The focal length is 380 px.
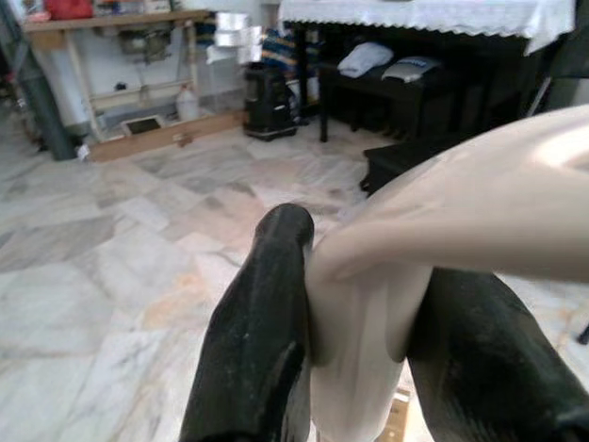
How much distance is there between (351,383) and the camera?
0.261 ft

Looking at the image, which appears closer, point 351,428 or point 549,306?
point 351,428

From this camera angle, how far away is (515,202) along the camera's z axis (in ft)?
0.210

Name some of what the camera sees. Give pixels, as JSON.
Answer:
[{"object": "beige dustpan handle", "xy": [436, 222]}]

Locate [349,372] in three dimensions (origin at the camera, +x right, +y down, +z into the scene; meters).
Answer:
(0.011, 0.031, 0.077)

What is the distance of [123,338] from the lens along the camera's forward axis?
1.046 m

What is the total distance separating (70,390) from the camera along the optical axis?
924mm

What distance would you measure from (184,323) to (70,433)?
0.350 metres

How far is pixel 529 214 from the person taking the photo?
0.062 meters

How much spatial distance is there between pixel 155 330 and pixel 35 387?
11.76 inches

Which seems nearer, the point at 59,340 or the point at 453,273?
the point at 453,273

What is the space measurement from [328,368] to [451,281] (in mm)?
30

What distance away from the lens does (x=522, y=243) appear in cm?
6.2

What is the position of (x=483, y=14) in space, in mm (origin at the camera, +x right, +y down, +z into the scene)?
(681, -742, 1354)

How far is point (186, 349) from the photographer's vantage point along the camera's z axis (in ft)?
3.307

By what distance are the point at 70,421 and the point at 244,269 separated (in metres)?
1.040

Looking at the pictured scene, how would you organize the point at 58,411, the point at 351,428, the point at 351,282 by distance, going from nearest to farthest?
the point at 351,282 < the point at 351,428 < the point at 58,411

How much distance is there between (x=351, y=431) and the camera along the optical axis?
0.308 ft
